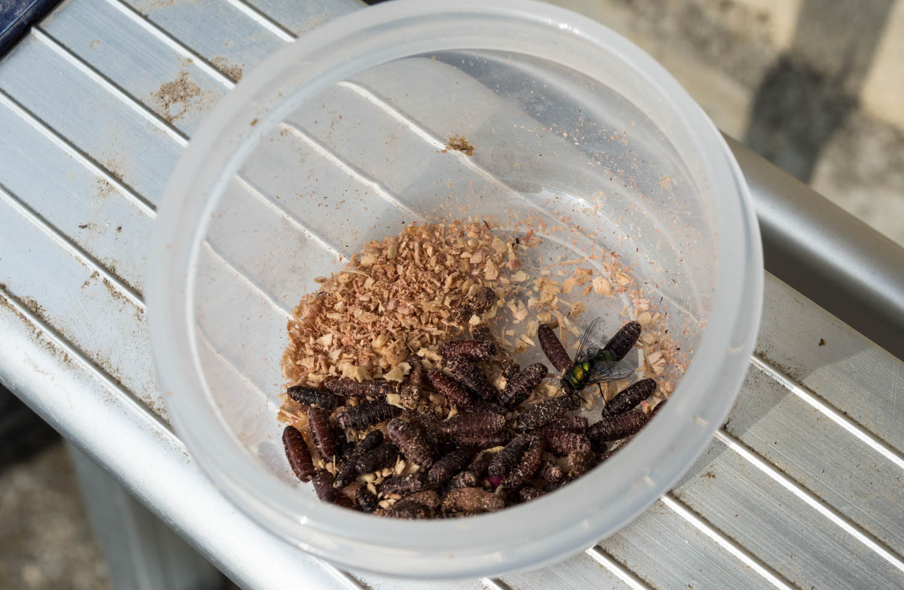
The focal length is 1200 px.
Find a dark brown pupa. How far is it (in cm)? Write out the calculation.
Location: (359, 387)
Edge pixels: (323, 386), (394, 390)
Size in the image = √((394 - 323)² + (390 - 386)²) = 71 px
Real size ≈ 1.2 cm
Distance = focal length × real size / size in the image = 1200 × 1.2 / 71 = 20.3 cm
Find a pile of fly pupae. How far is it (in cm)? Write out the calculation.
Location: (473, 432)
Edge pixels: (291, 464), (654, 389)
Size in the image = √((654 - 291)² + (464 - 389)²) = 371 px
Real size ≈ 6.1 cm
Distance = focal length × real size / size in the image = 1200 × 6.1 / 371 = 19.7 cm
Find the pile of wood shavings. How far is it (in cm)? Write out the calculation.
Location: (398, 301)
Edge pixels: (282, 366), (535, 240)
Size in the image = √((535 - 282)² + (366 - 240)²) = 283 px
Real size ≈ 4.9 cm
Distance = focal length × real size / size in the image = 1200 × 4.9 / 283 = 20.8 cm
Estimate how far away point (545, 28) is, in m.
0.190
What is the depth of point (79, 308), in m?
0.207
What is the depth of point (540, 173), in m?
0.213
